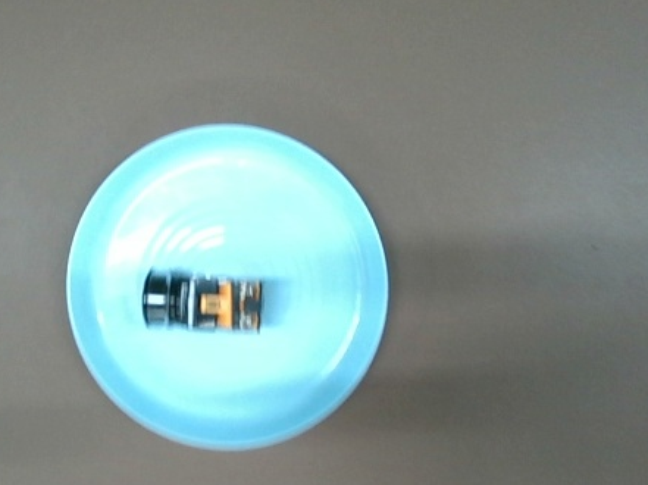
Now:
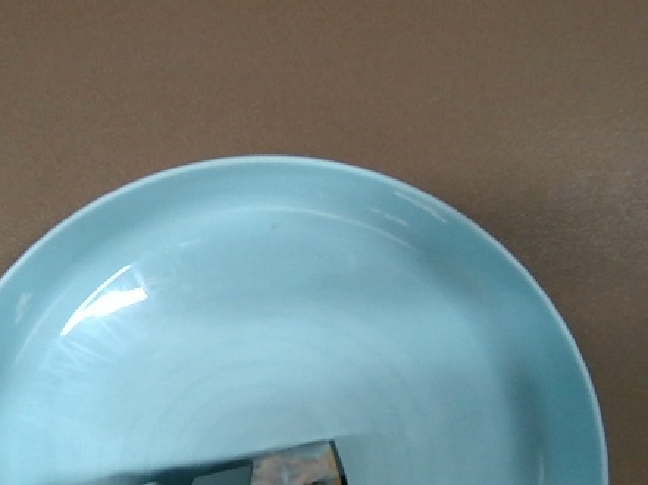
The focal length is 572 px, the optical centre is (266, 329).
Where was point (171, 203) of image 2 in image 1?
[193, 142]
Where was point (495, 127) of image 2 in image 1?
[357, 117]
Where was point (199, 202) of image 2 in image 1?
[206, 143]
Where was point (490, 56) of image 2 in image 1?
[356, 81]
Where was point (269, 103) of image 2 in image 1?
[245, 97]
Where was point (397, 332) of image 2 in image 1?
[298, 215]
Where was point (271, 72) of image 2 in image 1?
[247, 82]
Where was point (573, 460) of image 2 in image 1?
[377, 283]
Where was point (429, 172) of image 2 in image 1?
[322, 138]
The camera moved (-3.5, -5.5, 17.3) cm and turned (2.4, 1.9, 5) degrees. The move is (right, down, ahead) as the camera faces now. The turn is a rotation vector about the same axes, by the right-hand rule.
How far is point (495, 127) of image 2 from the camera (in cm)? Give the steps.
Match in image 1: (357, 117)
Lens distortion: small
With the camera's turn undone = (357, 117) rotated by (-2.4, -1.9, -5) degrees = (319, 139)
Parallax in x = 319 - 495 = -176 px
Pixels from centre = 319 - 266 = 53 px
Depth = (focal length × move right - pixels from centre × move ahead) / parallax = (572 × (-3.5) - 53 × 17.3) / (-176) = (-2002 - 916.9) / (-176) = -2918.9 / (-176) = 16.6 cm
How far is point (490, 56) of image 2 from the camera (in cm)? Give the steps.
Match in image 1: (356, 81)
Lens distortion: small
With the camera's turn undone = (356, 81) rotated by (-2.4, -1.9, -5) degrees = (315, 104)
Parallax in x = 315 - 490 = -175 px
Pixels from centre = 315 - 266 = 49 px
Depth = (focal length × move right - pixels from centre × move ahead) / parallax = (572 × (-3.5) - 49 × 17.3) / (-175) = (-2002 - 847.7) / (-175) = -2849.7 / (-175) = 16.3 cm
